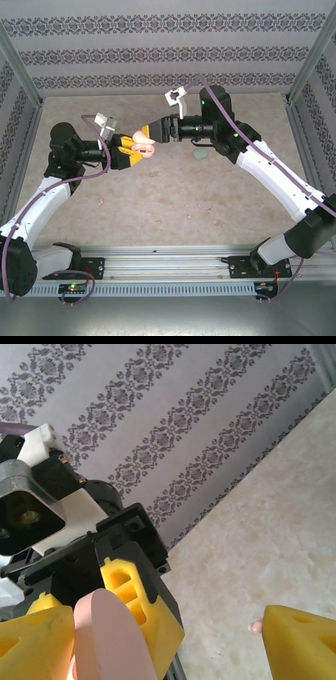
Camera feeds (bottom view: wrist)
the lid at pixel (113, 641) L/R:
left
